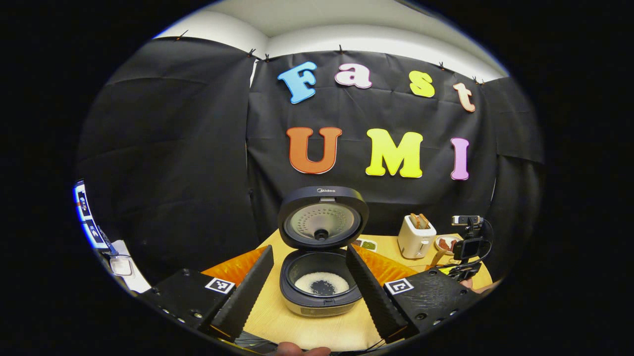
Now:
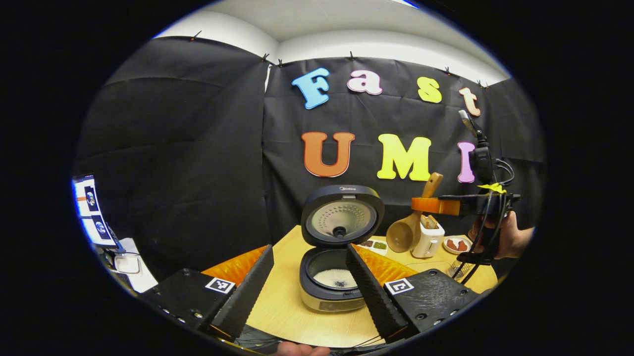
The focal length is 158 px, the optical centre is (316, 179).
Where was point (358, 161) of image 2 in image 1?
[345, 158]
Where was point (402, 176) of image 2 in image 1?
[392, 172]
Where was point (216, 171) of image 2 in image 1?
[199, 170]
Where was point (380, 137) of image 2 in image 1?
[369, 132]
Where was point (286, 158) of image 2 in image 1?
[270, 154]
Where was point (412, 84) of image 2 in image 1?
[404, 78]
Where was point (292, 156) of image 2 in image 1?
[277, 153]
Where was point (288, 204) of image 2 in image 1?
[274, 202]
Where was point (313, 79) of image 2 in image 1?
[299, 73]
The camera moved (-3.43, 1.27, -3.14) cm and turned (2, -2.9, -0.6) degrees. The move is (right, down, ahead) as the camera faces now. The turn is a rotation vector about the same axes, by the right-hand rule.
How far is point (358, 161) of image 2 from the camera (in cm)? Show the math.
In image 1: (345, 158)
Lens distortion: small
Corrected for the turn = (345, 158) rotated by (-2, 2.9, 0.6) degrees = (353, 164)
Disparity in x = 353 − 358 = -5 px, too small to triangulate
Depth by eye ≈ 86.5 cm
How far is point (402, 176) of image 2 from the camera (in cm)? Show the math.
In image 1: (392, 172)
Lens distortion: too large to triangulate
Depth by eye ≈ 80.9 cm
